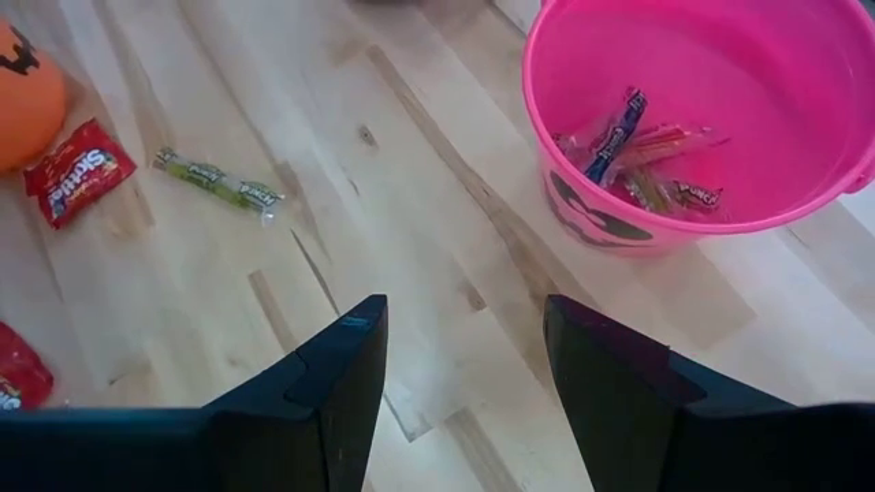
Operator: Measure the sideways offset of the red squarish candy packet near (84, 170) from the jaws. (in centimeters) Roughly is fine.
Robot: left by 29 cm
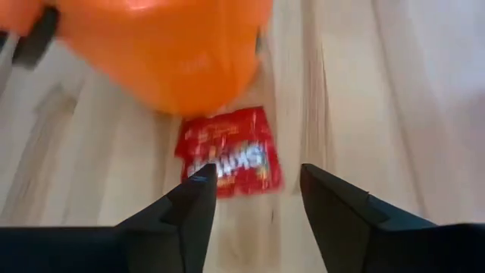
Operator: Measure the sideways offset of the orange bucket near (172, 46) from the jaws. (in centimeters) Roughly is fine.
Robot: left by 4 cm
